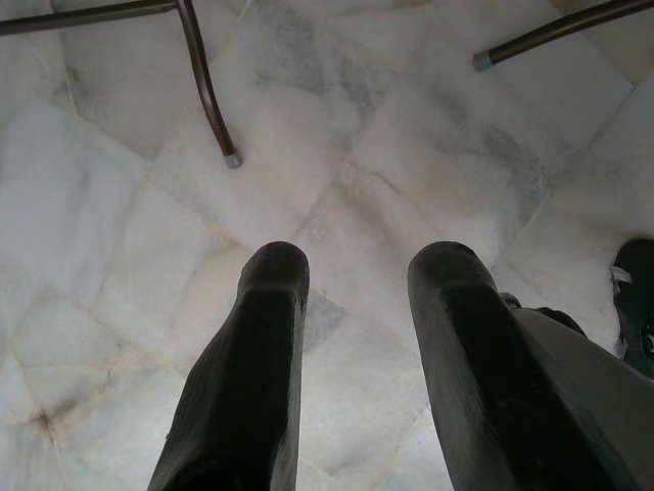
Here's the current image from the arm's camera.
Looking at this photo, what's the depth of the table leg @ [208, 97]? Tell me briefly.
It's roughly 0.574 meters from the lens.

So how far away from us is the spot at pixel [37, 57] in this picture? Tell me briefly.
Looks like 0.704 meters.

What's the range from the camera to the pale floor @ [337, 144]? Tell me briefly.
0.636 meters, roughly.

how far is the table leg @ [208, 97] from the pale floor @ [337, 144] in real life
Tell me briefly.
0.196 meters

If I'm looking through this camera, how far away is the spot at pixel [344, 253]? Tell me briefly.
It's roughly 0.629 meters from the lens.

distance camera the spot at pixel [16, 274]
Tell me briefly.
0.717 meters.

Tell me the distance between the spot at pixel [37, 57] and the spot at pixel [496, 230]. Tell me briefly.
Straight line: 0.804 meters.

